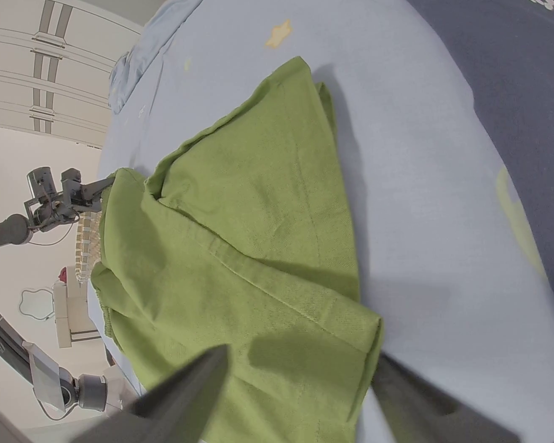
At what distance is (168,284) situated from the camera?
170mm

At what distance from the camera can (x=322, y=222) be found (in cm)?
10.8

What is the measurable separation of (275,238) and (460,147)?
103 millimetres

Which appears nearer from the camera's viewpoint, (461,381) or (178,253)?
(461,381)

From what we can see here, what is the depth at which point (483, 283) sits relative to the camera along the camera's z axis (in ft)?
0.21

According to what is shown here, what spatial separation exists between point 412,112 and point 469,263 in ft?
0.25

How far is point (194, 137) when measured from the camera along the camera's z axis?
17.9 centimetres

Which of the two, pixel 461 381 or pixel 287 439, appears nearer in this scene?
pixel 461 381

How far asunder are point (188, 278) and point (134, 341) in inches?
6.48

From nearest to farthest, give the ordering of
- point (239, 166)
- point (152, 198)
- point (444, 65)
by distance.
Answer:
point (444, 65) < point (239, 166) < point (152, 198)

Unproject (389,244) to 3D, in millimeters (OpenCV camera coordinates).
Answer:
(51, 10, 91)

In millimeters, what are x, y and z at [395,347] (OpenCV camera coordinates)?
(53, 56, 80)

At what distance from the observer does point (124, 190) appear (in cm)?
26.0

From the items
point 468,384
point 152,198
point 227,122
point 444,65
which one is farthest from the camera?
point 152,198

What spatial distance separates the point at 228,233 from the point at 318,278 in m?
0.07

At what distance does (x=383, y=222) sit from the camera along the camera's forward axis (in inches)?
3.72

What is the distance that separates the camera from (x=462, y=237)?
2.81 inches

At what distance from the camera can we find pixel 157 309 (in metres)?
0.16

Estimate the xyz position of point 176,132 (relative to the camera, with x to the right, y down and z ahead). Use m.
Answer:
(-0.133, -0.118, 0.268)

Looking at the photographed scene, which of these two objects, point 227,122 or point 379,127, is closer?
point 379,127

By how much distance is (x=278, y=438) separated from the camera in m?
0.10

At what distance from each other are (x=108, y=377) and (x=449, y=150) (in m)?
0.67

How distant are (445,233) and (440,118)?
2.15 inches
